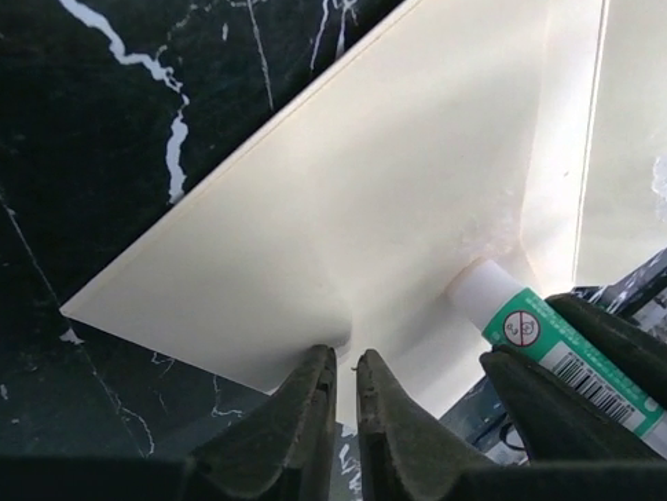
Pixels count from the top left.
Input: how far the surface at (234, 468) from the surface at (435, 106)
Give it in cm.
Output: Somewhere around 7.0 cm.
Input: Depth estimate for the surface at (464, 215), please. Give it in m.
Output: Looks like 0.143 m.
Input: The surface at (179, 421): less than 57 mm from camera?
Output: No.
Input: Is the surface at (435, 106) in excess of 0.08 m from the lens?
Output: Yes.
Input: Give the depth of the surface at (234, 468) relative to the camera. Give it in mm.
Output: 72 mm.
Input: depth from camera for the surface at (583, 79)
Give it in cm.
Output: Maybe 13.6 cm.
